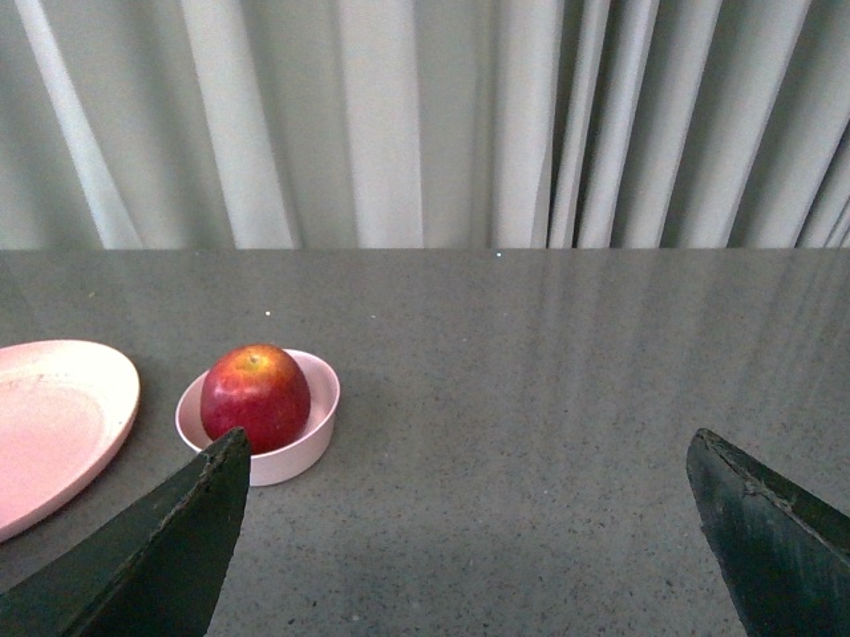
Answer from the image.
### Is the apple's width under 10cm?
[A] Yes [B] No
A

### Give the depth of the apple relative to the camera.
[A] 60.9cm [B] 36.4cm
B

